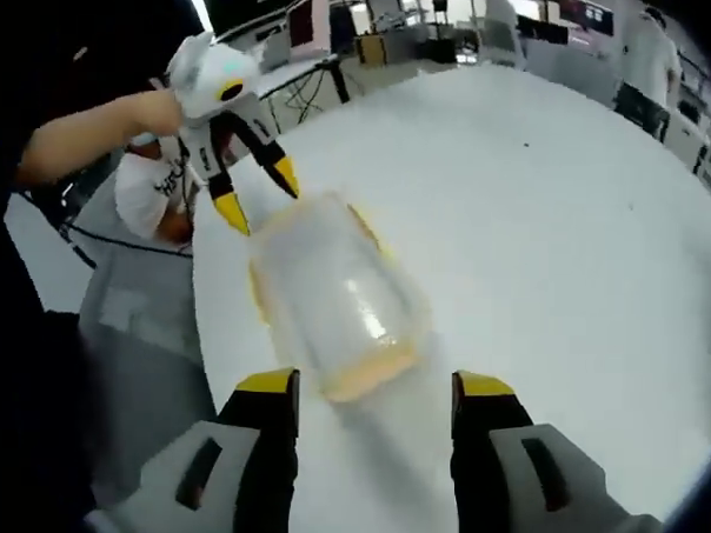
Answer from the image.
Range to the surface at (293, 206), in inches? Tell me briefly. Roughly 14.7 inches from the viewpoint.
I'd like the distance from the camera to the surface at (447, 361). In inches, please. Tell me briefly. It's roughly 7.5 inches from the lens.
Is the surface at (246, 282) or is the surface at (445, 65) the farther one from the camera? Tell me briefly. That would be the surface at (445, 65).
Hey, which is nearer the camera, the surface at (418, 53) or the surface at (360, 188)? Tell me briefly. The surface at (360, 188) is closest.
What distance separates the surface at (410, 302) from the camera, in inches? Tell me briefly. Close to 9.1 inches.
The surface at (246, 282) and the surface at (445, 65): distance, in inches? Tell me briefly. I'd say 183.0 inches.
